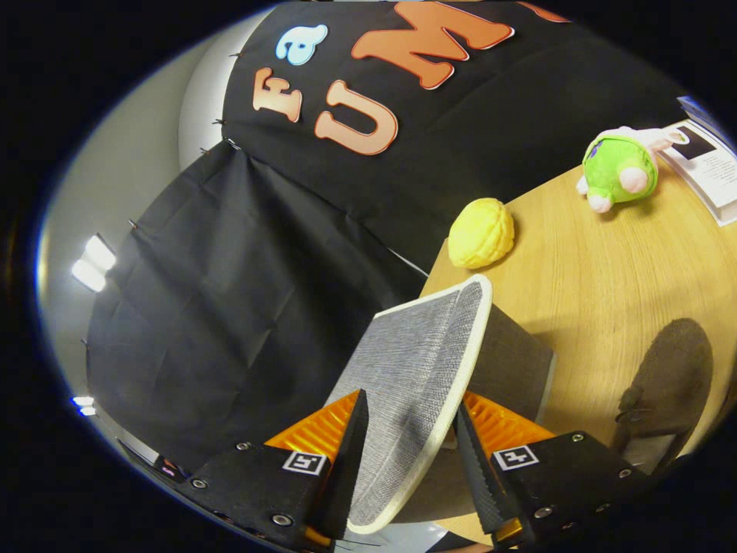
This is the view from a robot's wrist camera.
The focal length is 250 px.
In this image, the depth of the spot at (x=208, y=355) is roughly 83.0 cm.
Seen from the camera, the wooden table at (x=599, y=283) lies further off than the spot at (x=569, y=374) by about 2.8 cm.
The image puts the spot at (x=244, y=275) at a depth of 97.1 cm.
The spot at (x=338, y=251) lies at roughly 101.9 cm from the camera.
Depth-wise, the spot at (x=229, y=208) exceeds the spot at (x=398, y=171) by 27.7 cm.
